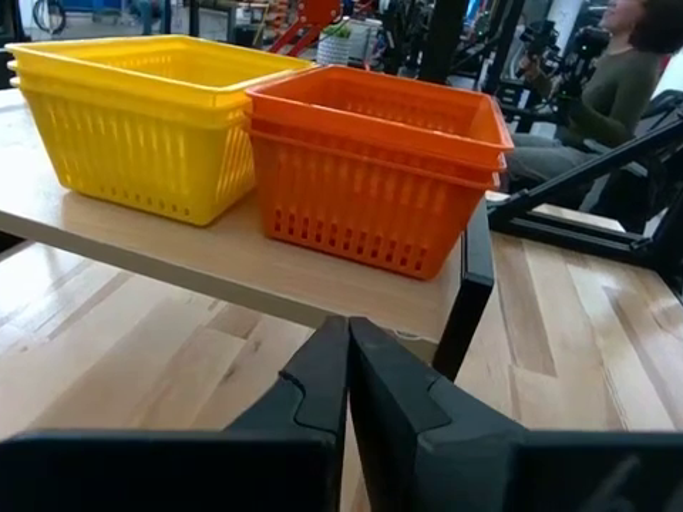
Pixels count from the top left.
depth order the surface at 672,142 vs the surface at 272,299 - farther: The surface at 672,142
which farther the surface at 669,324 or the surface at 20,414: The surface at 669,324
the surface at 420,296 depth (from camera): 8.6in
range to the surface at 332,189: 8.3in
